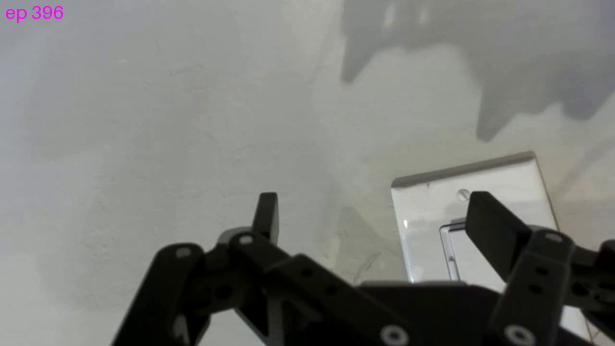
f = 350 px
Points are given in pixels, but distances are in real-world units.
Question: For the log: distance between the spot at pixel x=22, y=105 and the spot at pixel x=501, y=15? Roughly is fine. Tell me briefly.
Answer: Straight line: 44 centimeters.

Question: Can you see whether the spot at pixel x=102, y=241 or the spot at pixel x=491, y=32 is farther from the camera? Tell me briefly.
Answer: The spot at pixel x=102, y=241 is farther.

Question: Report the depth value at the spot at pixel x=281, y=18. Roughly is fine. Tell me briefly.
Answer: The depth is 27 centimeters.

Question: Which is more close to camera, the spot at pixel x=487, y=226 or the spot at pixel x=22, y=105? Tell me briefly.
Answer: Going with the spot at pixel x=487, y=226.

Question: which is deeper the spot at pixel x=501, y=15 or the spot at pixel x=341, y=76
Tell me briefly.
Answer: I'd go with the spot at pixel x=341, y=76.

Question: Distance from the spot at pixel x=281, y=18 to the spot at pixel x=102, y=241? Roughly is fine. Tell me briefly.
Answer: 24 centimeters

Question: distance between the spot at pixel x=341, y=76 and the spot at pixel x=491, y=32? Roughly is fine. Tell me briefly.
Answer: Estimated: 9 centimeters.

